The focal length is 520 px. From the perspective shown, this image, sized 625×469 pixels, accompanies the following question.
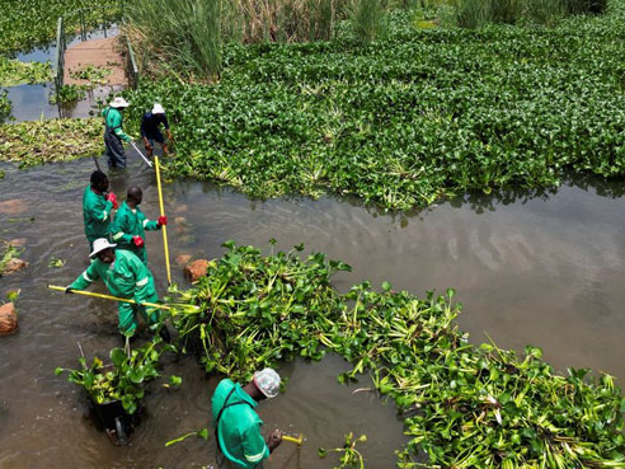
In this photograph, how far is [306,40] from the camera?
19.6m

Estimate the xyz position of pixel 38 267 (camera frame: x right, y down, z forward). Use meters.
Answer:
(-3.94, 0.48, 7.69)

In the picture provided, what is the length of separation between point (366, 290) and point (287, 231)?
2.41 m

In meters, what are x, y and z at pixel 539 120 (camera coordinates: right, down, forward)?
(4.97, -2.50, 11.15)

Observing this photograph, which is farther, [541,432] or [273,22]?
[273,22]

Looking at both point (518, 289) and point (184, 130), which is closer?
point (518, 289)

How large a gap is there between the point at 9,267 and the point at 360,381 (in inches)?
207

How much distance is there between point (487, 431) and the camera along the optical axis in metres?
4.58

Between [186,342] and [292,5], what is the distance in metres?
16.1

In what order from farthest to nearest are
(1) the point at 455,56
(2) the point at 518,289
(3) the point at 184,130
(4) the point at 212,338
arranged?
(1) the point at 455,56 > (3) the point at 184,130 > (2) the point at 518,289 > (4) the point at 212,338

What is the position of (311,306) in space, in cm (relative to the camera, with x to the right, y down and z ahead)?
(0, 87, 625)

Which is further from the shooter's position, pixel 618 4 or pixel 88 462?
pixel 618 4

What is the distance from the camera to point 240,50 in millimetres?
16453

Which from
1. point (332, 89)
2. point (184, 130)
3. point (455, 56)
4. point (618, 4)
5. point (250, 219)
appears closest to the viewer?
point (250, 219)

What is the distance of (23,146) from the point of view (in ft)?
38.3

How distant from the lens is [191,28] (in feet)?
49.4

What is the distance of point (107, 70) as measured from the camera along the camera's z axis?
17.8 m

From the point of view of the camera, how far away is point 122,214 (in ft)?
20.2

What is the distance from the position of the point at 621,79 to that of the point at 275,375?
1588cm

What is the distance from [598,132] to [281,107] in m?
7.00

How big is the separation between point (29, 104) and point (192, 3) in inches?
211

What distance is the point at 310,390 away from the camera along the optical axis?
5.57m

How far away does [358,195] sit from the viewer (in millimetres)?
9618
